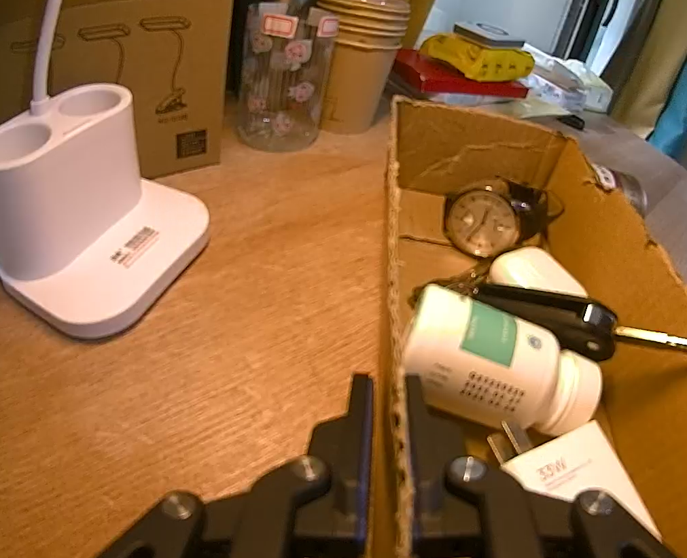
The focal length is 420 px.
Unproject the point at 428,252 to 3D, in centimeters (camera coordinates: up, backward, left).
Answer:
(1.5, -23.1, -4.8)

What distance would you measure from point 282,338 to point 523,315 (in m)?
0.101

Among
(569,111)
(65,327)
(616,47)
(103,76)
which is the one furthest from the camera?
(616,47)

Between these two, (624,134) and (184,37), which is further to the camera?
(624,134)

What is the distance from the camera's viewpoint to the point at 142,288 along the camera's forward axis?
0.166 metres

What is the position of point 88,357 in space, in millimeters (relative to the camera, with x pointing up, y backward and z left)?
(-32, -150, 108)

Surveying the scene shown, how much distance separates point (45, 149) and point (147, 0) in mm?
102

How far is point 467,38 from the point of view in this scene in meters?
0.400

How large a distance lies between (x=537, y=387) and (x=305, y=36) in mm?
240

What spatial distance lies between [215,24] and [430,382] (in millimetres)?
222

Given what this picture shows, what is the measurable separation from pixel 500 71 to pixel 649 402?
414mm

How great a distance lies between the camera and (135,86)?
201 mm

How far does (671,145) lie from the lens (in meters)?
0.832

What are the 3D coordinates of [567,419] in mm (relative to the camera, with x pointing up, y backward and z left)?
(-51, -130, -81)

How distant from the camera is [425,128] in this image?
0.245 metres

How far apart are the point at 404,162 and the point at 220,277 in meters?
0.140

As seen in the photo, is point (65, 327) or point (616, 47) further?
point (616, 47)

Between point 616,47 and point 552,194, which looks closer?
point 552,194

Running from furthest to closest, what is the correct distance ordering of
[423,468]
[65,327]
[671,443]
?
[65,327] > [671,443] > [423,468]

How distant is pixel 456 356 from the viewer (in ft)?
0.426

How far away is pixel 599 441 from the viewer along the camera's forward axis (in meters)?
0.117

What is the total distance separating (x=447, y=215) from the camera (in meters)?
0.234

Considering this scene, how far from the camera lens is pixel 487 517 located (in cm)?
6.2
